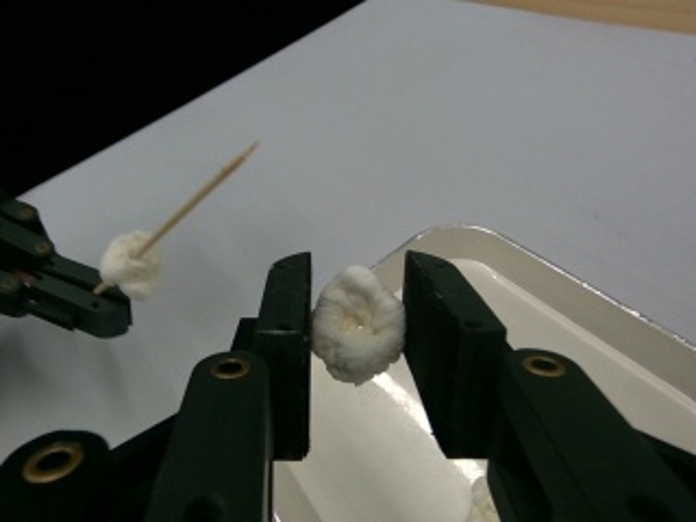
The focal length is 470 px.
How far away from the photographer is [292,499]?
18.1cm

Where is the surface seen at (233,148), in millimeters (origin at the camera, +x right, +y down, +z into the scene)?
(-94, -92, 383)

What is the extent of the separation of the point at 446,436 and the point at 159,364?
0.205 metres

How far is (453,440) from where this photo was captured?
0.080 meters

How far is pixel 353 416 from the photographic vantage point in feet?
0.649

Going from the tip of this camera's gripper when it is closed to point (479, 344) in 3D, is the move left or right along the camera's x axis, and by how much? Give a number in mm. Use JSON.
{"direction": "right", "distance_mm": 18}

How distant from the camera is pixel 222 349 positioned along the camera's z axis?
242 millimetres

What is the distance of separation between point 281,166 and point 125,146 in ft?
0.629

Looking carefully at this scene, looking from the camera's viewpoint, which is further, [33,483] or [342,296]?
[342,296]

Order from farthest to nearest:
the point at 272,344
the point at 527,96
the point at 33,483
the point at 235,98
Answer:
the point at 235,98 > the point at 527,96 > the point at 272,344 > the point at 33,483

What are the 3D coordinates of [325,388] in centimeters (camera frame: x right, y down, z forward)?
(-1.0, 5.7, 21.0)

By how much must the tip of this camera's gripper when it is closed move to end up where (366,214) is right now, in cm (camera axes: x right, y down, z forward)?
(0.9, -3.5, 17.3)

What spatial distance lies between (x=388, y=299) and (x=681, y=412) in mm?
134

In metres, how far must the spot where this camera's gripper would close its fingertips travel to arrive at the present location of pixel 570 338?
0.126

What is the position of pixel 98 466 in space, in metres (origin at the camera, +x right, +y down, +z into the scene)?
(-0.030, 0.024, 0.054)

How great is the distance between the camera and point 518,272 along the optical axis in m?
0.218

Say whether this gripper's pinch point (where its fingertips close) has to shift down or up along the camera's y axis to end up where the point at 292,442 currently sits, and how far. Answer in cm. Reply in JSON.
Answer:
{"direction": "down", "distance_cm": 2.4}

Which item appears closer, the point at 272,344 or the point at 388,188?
the point at 272,344

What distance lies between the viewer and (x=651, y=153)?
26.1 centimetres

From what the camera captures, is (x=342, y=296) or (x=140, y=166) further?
(x=140, y=166)

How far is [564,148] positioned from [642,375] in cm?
14.7

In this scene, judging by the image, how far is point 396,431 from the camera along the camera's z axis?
189 mm

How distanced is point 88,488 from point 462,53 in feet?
1.344

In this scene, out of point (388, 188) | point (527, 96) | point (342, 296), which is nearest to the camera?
point (342, 296)

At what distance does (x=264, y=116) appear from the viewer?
408 millimetres

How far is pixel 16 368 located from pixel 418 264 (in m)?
0.283

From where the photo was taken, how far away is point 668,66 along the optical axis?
308 mm
